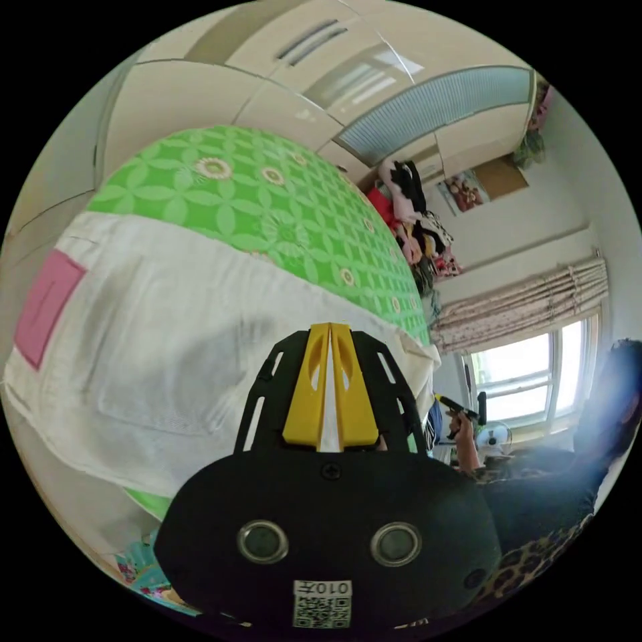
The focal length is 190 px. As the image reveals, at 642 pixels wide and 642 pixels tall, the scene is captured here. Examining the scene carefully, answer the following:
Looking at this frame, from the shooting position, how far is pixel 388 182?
1.054 m

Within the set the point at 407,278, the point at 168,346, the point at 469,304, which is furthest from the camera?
the point at 469,304

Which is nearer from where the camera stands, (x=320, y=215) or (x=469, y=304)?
(x=320, y=215)

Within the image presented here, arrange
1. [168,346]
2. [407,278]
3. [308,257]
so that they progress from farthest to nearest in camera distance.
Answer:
[407,278], [308,257], [168,346]

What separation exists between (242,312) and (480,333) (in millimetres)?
2504

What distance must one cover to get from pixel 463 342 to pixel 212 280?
2553 millimetres

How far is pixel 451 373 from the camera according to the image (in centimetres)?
225.4

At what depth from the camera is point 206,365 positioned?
7.28 inches

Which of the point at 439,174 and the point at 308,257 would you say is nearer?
the point at 308,257

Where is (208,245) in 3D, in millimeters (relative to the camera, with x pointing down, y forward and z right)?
(-112, 213, -156)

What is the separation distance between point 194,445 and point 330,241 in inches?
19.09

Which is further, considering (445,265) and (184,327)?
(445,265)

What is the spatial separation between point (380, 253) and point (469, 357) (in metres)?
2.553

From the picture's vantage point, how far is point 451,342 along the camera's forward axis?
2029 mm

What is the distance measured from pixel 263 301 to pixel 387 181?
54.70 inches

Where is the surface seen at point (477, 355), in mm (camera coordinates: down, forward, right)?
(414, 2210, 2275)

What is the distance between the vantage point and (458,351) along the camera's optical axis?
202.4 cm

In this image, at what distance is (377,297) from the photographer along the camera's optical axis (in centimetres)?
55.2

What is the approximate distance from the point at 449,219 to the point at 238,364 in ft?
9.008

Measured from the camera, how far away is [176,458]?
0.129 metres

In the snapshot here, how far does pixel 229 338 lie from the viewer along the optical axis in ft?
0.695

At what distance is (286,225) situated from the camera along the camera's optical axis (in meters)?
0.351

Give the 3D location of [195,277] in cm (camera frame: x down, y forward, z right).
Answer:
(-6.2, 19.5, -15.7)
